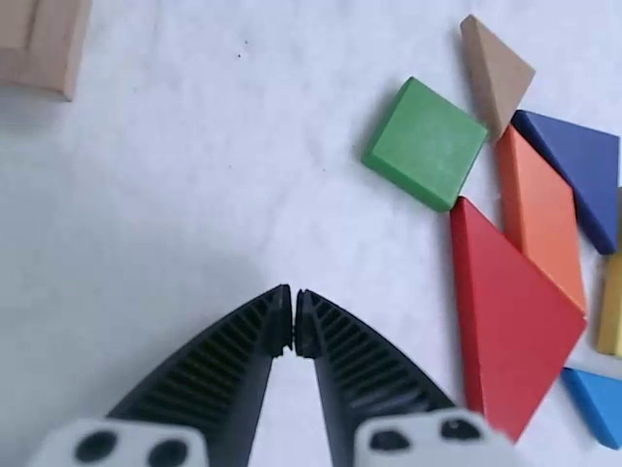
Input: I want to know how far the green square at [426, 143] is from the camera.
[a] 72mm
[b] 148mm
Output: b
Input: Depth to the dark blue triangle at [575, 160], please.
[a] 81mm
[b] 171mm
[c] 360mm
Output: b
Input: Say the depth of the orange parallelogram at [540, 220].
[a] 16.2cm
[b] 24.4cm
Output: a
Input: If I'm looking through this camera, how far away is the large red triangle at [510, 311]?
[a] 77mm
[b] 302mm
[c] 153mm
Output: c
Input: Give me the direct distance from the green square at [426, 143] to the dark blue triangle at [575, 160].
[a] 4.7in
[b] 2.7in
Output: b
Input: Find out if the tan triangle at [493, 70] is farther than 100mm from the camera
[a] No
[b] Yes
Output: b
